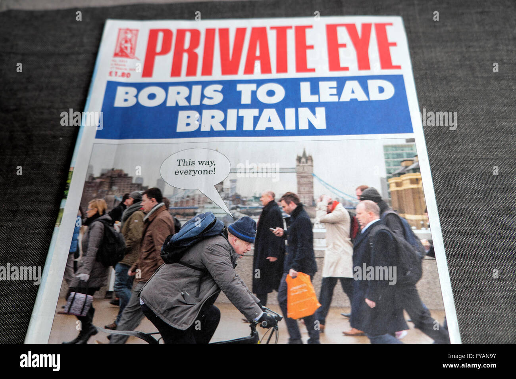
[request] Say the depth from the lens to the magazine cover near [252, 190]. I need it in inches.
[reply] About 10.2 in.
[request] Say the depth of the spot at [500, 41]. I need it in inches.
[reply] About 12.0 in.
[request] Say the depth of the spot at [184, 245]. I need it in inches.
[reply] About 9.4 in.
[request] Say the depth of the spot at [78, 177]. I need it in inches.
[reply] About 10.6 in.
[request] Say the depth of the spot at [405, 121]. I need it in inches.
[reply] About 10.8 in.
